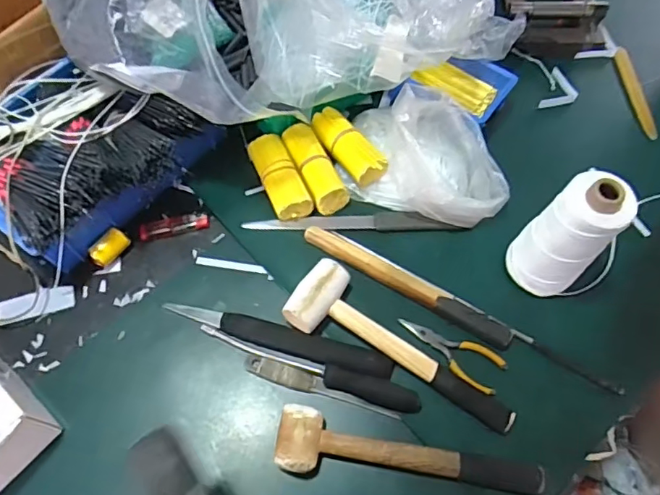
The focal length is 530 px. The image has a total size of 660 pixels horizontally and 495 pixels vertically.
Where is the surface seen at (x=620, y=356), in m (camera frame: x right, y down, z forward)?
(0.323, 0.121, 0.606)

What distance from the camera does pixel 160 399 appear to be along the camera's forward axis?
56.2cm

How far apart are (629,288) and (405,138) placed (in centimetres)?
31.8

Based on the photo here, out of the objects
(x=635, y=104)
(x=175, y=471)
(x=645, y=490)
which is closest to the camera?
(x=175, y=471)

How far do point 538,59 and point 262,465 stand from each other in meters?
0.685

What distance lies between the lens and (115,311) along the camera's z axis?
0.620m

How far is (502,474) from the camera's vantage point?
539mm

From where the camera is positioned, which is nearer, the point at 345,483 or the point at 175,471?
the point at 175,471

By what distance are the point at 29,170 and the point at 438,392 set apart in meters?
0.510

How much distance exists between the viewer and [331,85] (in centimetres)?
65.2

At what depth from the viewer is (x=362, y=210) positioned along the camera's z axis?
709 millimetres

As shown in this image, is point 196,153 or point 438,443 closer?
point 438,443

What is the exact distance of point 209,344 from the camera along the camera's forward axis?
59.4 cm

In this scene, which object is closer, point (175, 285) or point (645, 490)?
point (175, 285)

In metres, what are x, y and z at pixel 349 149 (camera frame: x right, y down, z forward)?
(0.025, -0.124, 0.670)

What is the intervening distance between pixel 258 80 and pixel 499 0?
436 mm

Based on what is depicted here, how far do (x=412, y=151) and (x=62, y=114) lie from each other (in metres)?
0.414

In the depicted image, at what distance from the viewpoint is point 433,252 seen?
67.0cm

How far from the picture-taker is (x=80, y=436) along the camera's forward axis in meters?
0.551

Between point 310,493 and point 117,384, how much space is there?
0.786ft

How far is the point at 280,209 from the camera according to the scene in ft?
2.114

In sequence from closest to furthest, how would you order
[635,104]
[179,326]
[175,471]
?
[175,471]
[179,326]
[635,104]

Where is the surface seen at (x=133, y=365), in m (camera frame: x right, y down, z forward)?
(-0.221, 0.133, 0.584)
